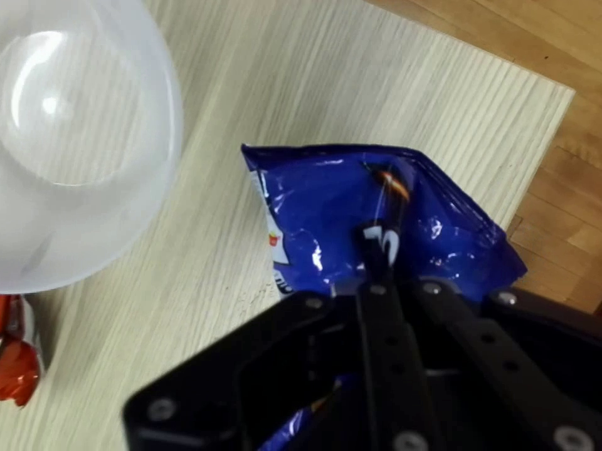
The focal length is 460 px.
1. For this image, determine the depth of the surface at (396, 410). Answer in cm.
Depth: 7.7cm.
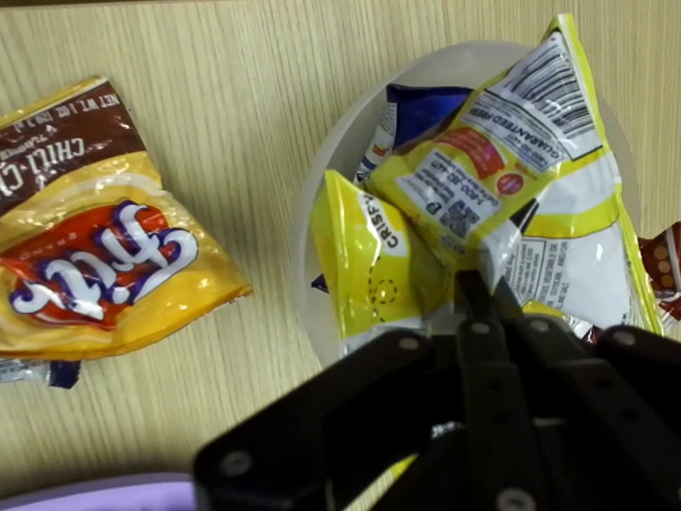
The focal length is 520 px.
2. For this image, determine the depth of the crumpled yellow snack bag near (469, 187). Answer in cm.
Depth: 15.9cm.
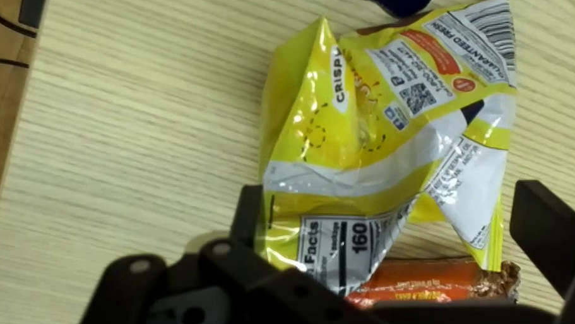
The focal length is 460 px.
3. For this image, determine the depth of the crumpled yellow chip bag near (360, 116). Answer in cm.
Depth: 17.6cm.
